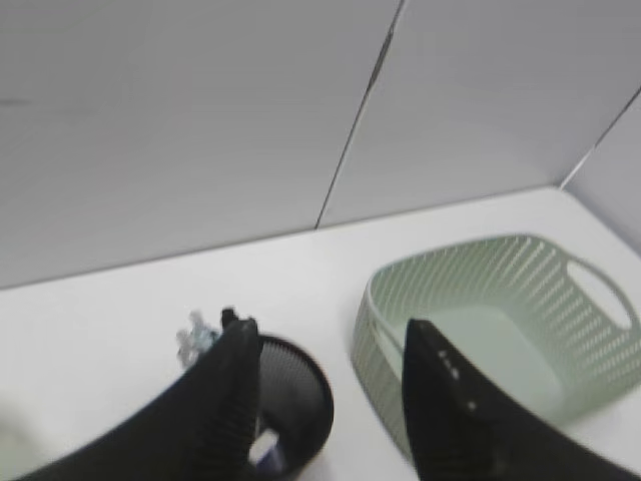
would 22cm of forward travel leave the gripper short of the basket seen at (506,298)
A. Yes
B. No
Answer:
A.
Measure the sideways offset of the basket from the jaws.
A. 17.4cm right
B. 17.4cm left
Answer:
A.
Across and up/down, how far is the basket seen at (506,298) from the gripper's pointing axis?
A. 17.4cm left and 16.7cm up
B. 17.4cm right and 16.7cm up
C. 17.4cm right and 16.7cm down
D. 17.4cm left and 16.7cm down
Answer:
C.
